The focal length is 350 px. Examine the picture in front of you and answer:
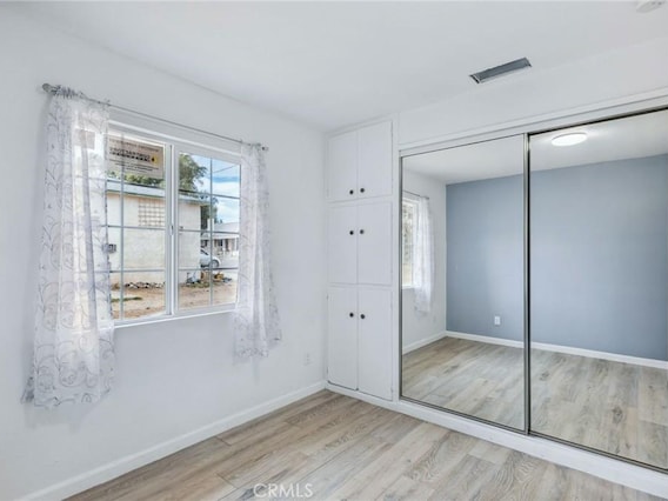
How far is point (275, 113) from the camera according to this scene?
3.12 m

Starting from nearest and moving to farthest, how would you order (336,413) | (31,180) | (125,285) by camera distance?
(31,180)
(125,285)
(336,413)

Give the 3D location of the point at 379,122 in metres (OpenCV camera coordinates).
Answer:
(0.42, -1.18, 3.25)

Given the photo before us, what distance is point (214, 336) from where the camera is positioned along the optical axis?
265cm

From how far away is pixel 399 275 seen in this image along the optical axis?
3148 millimetres

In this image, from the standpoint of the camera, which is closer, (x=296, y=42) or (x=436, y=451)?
(x=296, y=42)

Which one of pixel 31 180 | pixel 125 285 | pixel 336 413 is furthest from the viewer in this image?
pixel 336 413

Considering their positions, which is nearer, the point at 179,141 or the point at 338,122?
the point at 179,141

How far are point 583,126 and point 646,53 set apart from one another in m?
0.46

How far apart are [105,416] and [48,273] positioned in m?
0.93

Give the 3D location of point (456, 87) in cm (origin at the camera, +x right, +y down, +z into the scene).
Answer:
(92, -122, 265)

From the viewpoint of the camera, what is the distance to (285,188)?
3226 mm

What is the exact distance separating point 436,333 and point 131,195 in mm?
2585

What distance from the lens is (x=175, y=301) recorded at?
2.47m

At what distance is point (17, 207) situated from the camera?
1.78m

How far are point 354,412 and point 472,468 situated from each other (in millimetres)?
1074

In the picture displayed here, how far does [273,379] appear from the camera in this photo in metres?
3.10

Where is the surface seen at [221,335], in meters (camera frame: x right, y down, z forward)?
(-0.87, 0.66, 2.70)

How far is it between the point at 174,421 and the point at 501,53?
3229mm

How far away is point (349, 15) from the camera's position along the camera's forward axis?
1828mm

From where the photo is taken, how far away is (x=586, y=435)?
7.69 ft

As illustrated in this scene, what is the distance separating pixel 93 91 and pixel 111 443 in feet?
6.98

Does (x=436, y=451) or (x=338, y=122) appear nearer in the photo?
(x=436, y=451)
